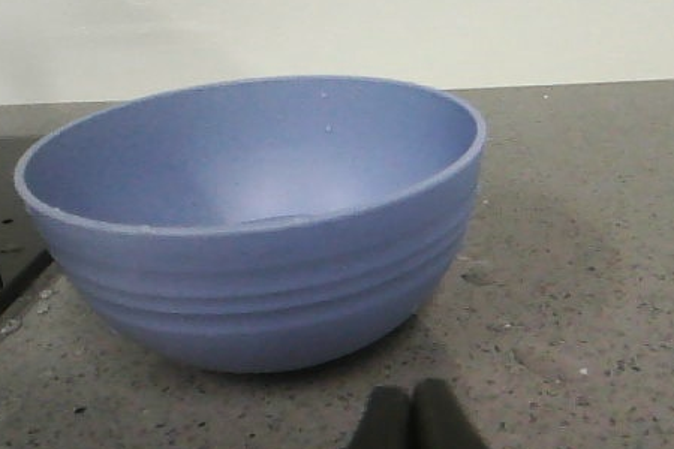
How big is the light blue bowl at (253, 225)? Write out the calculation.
Real size ≈ 11.9 cm
Edge pixels: (46, 239), (469, 212)
Size in the image = √((469 − 46)² + (239 − 212)²) = 424 px
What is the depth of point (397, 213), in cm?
19.9
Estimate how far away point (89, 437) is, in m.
0.224
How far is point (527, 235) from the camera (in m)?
0.332
